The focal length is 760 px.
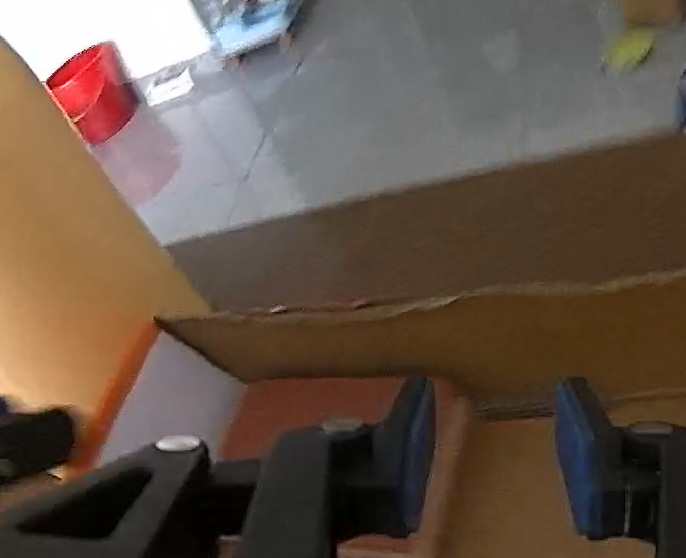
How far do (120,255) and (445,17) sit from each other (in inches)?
86.58

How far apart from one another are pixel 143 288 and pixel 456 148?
153.7 cm

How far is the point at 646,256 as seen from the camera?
0.318 metres

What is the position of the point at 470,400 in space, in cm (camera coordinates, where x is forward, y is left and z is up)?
(29.0, -4.9, -4.8)

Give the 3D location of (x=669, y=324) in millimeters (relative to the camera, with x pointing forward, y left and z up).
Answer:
(230, -106, -16)

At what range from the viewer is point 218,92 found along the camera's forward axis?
2708 millimetres

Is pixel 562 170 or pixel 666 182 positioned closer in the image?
pixel 666 182

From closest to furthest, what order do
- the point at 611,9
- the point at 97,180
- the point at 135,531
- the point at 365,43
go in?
the point at 135,531, the point at 97,180, the point at 611,9, the point at 365,43

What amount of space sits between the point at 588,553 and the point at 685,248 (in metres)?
0.148

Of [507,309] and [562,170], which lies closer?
[507,309]

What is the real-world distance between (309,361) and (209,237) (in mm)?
203

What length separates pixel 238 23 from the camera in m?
2.731

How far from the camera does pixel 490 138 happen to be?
178.4 centimetres

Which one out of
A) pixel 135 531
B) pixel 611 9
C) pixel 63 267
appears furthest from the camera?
pixel 611 9

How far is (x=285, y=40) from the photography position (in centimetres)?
278.2

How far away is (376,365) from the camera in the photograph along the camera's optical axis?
0.294m

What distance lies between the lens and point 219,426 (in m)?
0.334

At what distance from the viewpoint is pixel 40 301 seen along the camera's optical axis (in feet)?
1.053

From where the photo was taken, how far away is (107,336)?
1.142ft

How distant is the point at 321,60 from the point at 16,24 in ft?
4.421

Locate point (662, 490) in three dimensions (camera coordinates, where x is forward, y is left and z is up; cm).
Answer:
(8.3, -3.7, -2.6)

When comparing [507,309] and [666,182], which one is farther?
[666,182]

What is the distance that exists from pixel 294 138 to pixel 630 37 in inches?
39.59
